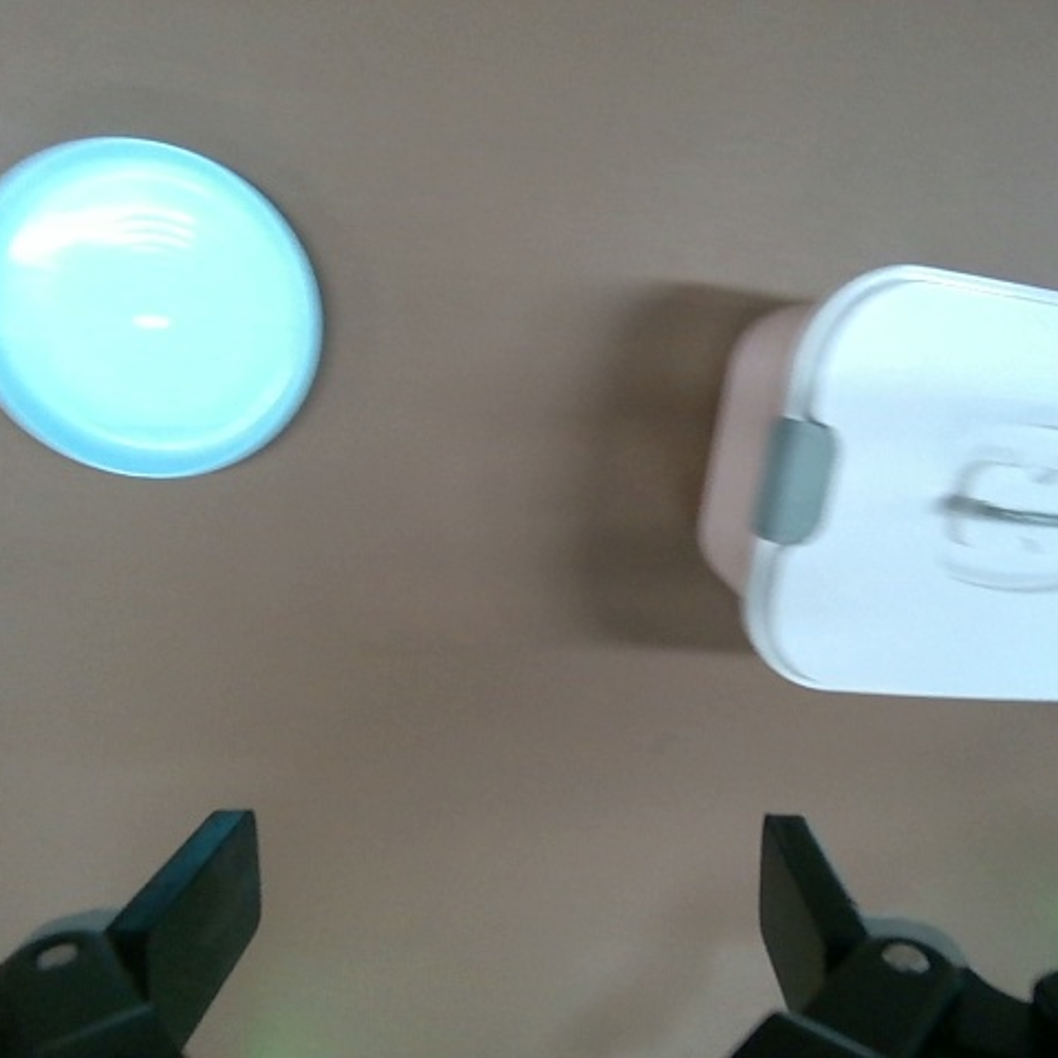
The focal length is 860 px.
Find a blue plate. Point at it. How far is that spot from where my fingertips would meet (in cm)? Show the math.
Where the fingertips would meet: pixel (508, 861), depth ~ 16.4 cm
Blue plate: pixel (137, 296), depth ~ 48.4 cm
Forward = object depth - fingertip depth = 48.4 - 16.4 = 32.0 cm
Right of the fingertips ~ -23.2 cm
Down from the fingertips ~ -20.0 cm
Distance = sqrt(forward**2 + right**2 + down**2) = sqrt(32.0**2 + (-23.2)**2 + (-20.0)**2) = 44.3 cm
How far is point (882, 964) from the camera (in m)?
0.104
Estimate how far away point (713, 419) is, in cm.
59.3
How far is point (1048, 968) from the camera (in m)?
0.834
